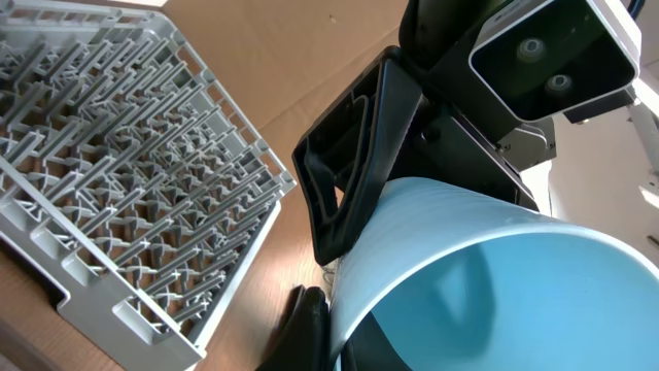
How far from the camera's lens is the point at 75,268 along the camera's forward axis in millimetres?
346

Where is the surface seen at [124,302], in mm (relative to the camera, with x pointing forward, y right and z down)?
(360, -226, 126)

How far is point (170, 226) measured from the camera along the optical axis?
1.776 ft

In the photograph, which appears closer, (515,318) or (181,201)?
(515,318)

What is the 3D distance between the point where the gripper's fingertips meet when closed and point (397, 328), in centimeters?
4.2

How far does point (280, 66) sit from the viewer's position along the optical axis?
906 millimetres

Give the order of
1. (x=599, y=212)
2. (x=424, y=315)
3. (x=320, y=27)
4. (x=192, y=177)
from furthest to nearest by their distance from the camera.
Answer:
(x=599, y=212) > (x=320, y=27) > (x=192, y=177) > (x=424, y=315)

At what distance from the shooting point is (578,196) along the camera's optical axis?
11.214 ft

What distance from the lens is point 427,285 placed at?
0.431 feet

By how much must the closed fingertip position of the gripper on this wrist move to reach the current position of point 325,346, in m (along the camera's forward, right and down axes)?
(-0.026, 0.000, 0.000)

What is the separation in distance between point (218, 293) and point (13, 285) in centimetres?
26.2

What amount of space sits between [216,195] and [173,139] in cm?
13.5

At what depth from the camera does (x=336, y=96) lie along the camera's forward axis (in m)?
0.92

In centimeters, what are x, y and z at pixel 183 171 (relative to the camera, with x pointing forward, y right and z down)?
(63.1, -28.0, -2.8)

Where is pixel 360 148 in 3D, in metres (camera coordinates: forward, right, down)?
(0.115, 0.010, -0.013)

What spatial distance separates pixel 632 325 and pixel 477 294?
0.05 metres

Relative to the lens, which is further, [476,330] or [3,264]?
[3,264]

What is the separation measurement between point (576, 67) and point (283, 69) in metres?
0.86

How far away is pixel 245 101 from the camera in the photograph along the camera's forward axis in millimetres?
955

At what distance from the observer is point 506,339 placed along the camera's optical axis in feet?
0.36

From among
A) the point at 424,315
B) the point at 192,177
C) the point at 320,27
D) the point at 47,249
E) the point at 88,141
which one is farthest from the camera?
the point at 320,27

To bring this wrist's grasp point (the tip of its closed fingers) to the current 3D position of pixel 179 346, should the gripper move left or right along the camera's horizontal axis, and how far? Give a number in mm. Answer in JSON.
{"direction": "left", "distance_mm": 171}

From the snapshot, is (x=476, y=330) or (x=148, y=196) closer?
(x=476, y=330)

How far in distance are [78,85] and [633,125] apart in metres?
4.12

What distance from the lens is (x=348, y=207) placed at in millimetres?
106

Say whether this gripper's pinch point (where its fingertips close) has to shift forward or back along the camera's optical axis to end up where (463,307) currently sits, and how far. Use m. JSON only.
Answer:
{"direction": "forward", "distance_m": 0.029}

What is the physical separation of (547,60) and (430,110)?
4.6cm
